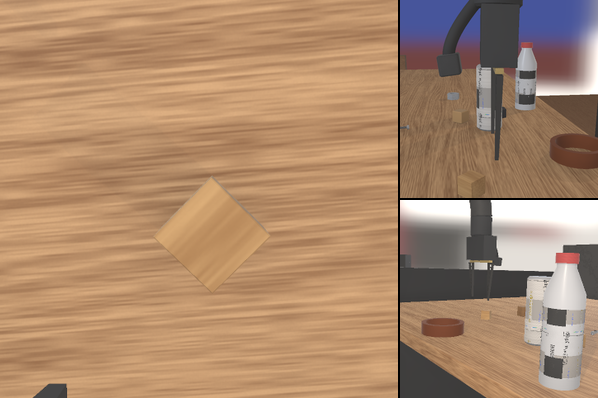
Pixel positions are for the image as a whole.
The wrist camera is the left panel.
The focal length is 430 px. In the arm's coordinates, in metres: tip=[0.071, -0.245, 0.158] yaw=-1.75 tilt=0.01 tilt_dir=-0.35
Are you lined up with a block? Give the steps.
Block: at (211, 235)
Spot straight below the gripper: (241, 306)
Offset right in the picture: about -0.010 m
Offset up in the picture: about 0.030 m
Picture right, in the arm's axes = (cos(yaw), sin(yaw)) = (cos(-1.75), sin(-1.75)) = (-0.178, -0.984)
Picture up, in the arm's axes = (-sin(yaw), cos(yaw)) = (0.984, -0.178)
Move = offset right * picture right + offset up * picture up = -0.010 * (-0.178, -0.984) + 0.030 * (0.984, -0.178) = (0.031, 0.005) m
Target = tip + move = (0.071, -0.245) + (0.031, 0.005) = (0.102, -0.240) m
Length of the move = sqrt(0.031^2 + 0.005^2) = 0.031 m
Lined up (within 0.02 m)? 0.031 >= 0.02, so no
